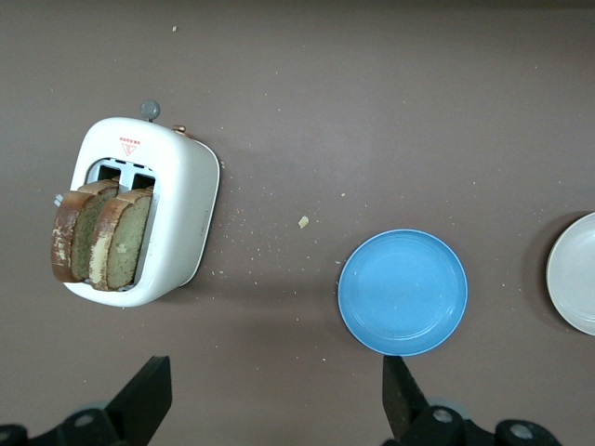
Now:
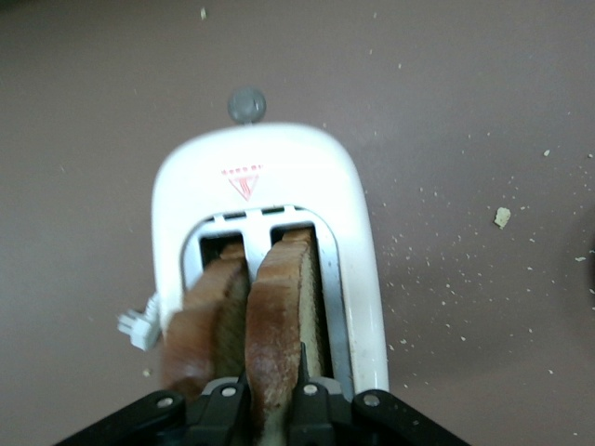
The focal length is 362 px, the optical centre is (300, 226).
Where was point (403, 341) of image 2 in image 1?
[221, 272]
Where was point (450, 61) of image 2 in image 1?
[310, 119]
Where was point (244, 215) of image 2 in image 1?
[125, 163]
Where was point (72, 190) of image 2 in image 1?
[53, 105]
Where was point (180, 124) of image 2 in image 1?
[136, 92]
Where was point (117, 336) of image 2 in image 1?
[52, 206]
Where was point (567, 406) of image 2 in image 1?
[298, 340]
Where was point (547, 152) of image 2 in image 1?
[343, 194]
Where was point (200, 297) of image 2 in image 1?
[86, 189]
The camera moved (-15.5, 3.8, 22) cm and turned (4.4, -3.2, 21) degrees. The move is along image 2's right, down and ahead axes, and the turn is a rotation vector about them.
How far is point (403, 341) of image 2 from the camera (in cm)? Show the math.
Match in image 1: (221, 272)
Lens distortion: small
Without the rotation = (221, 272) rotated by (-4.4, 3.2, -21) degrees = (267, 321)
Disparity in x = 267 - 403 = -136 px
Pixels from centre = 267 - 300 = -33 px
Depth = (focal length * move right - pixels from centre * move ahead) / disparity = (362 * (-15.5) - (-33) * 22) / (-136) = (-5611 - (-726)) / (-136) = -4885 / (-136) = 35.9 cm
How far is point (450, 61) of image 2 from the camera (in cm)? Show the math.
Match in image 1: (310, 119)
Lens distortion: small
Without the rotation = (310, 119) rotated by (-4.4, 3.2, -21) degrees = (296, 148)
Disparity in x = 296 - 450 = -154 px
Pixels from centre = 296 - 300 = -4 px
Depth = (focal length * move right - pixels from centre * move ahead) / disparity = (362 * (-15.5) - (-4) * 22) / (-154) = (-5611 - (-88)) / (-154) = -5523 / (-154) = 35.9 cm
